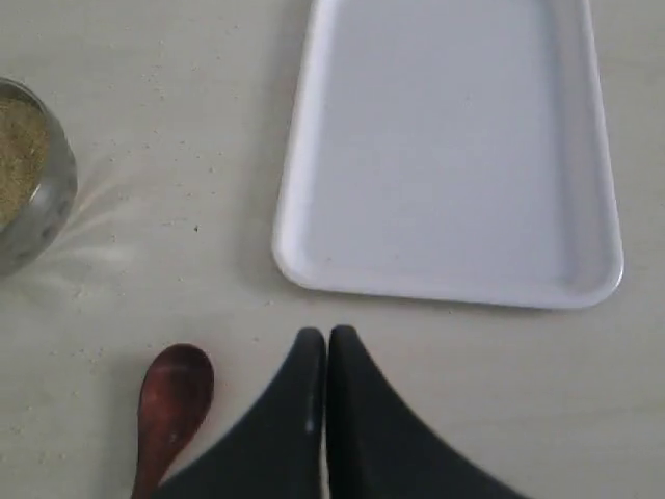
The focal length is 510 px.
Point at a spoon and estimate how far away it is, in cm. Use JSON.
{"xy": [171, 400], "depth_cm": 27.0}
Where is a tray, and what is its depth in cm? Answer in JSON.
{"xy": [457, 146], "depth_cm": 35.0}
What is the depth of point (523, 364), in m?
0.28
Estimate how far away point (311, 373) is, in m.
0.09
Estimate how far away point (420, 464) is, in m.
0.07
